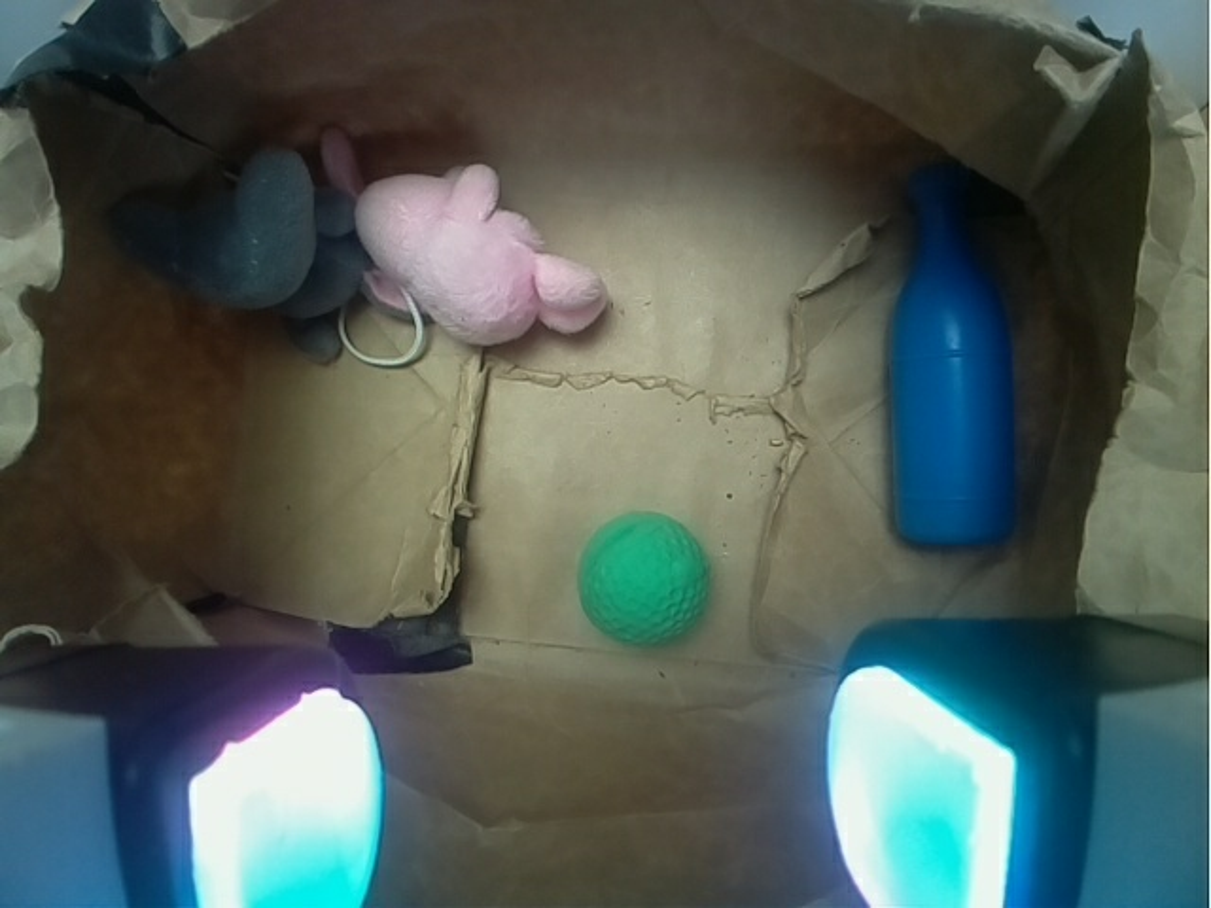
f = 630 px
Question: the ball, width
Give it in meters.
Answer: 0.040m

